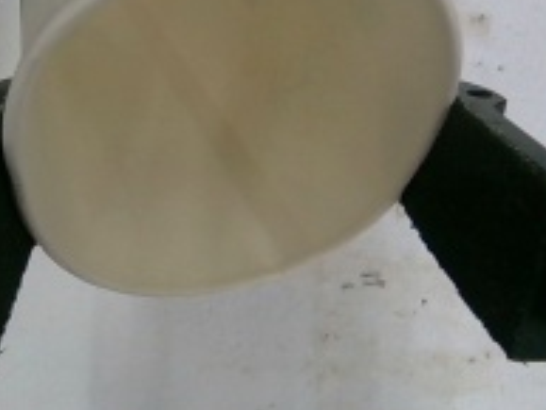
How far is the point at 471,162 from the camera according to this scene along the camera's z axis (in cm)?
9.2

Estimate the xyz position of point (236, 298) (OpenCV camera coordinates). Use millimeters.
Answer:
(-13, 32, 218)

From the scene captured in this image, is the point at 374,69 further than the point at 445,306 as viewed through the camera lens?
No

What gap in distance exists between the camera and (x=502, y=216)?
8.8cm

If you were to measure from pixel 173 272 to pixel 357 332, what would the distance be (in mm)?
140

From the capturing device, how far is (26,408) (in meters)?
0.198

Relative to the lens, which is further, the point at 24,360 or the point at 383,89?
the point at 24,360

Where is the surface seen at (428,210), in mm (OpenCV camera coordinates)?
(25, 1, 106)

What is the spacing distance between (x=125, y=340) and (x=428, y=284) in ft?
0.364

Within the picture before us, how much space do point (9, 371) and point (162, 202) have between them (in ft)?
0.426

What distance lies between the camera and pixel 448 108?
0.310 feet

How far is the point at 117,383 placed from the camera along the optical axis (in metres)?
0.206

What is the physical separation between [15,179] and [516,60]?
8.69 inches

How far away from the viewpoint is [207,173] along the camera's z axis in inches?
4.13

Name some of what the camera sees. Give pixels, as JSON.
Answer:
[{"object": "paper cup", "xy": [227, 83]}]

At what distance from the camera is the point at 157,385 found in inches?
8.25

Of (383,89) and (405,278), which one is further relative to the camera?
(405,278)

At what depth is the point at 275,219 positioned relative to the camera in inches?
4.24
